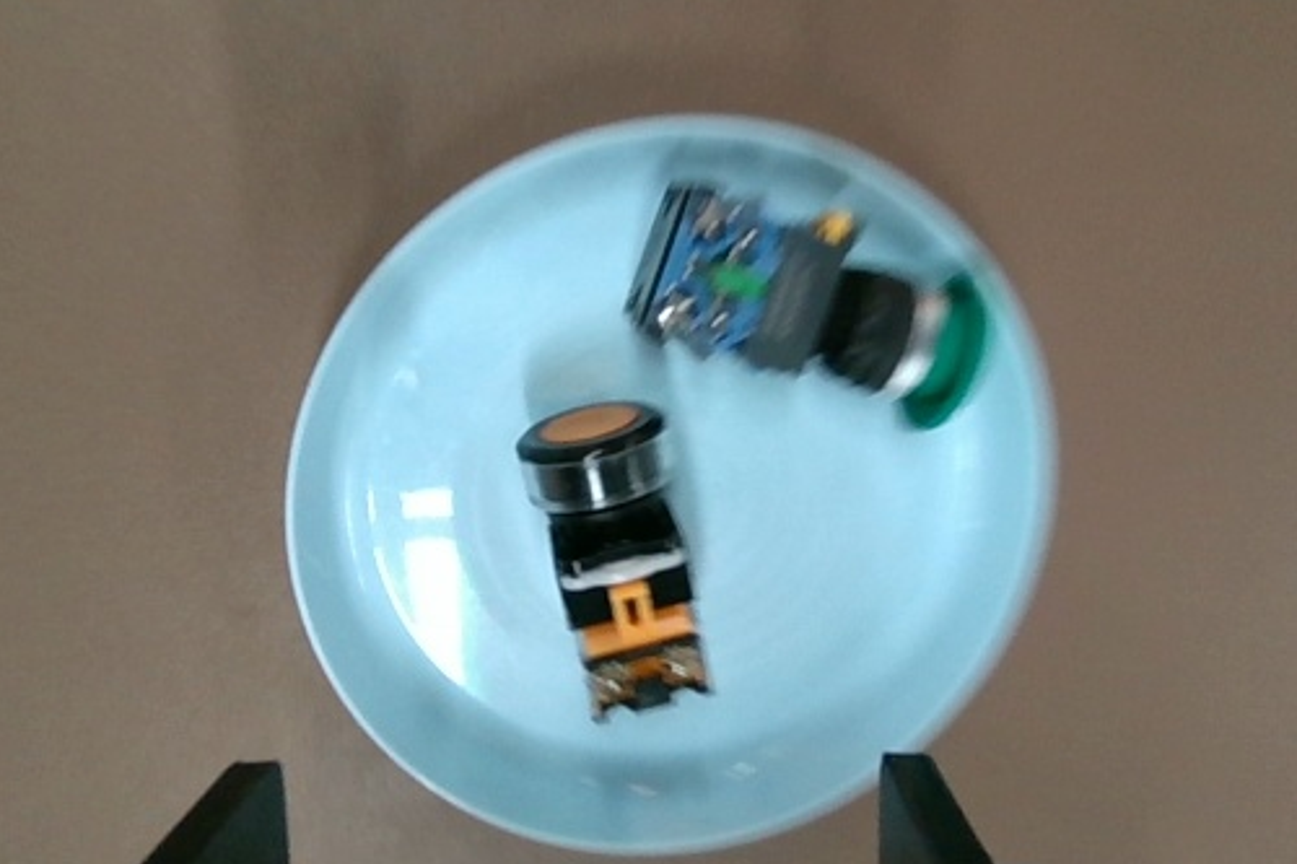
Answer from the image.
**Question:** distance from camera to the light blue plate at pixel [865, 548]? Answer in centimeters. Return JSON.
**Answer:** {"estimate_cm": 27.0}

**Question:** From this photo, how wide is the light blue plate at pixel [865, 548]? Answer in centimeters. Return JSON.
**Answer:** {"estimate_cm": 18.7}

